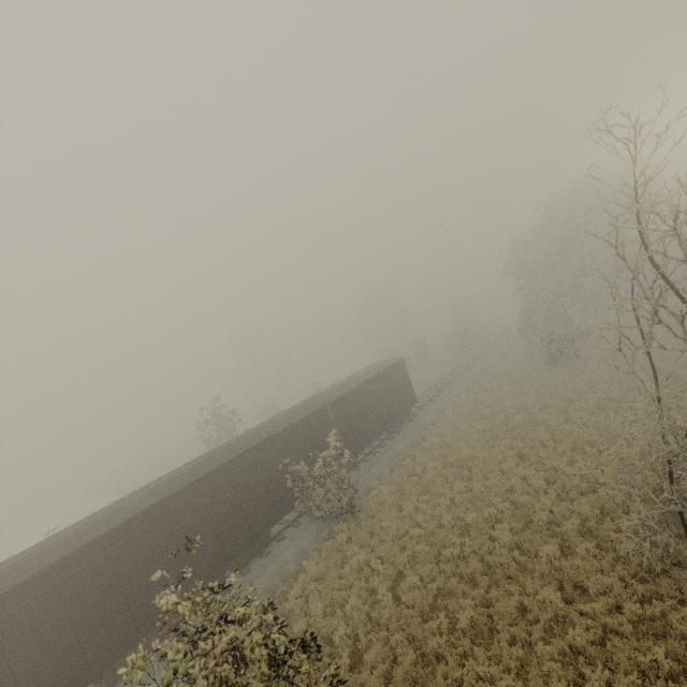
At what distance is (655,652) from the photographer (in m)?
7.27

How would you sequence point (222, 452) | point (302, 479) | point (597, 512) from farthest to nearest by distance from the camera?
point (302, 479)
point (222, 452)
point (597, 512)

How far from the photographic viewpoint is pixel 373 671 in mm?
8695

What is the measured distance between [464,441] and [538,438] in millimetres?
4197

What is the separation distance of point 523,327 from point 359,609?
31.7 m

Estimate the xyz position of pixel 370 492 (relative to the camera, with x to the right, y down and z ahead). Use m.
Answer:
(1.48, 8.05, 18.61)

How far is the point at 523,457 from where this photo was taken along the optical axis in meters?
17.3

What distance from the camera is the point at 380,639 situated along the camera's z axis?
995cm

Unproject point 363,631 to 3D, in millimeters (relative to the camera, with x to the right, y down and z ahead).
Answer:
(604, 8764, 10445)

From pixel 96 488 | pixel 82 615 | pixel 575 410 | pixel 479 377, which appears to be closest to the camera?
pixel 82 615

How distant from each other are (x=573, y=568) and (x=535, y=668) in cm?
282

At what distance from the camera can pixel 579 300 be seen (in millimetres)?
30922

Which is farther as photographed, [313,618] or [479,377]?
[479,377]

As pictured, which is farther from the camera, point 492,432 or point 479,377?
point 479,377

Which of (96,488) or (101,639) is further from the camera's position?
(96,488)

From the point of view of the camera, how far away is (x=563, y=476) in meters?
13.9

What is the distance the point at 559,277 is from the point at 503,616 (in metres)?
31.5

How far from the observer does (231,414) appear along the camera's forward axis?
27.7m

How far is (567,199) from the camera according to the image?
3391 centimetres
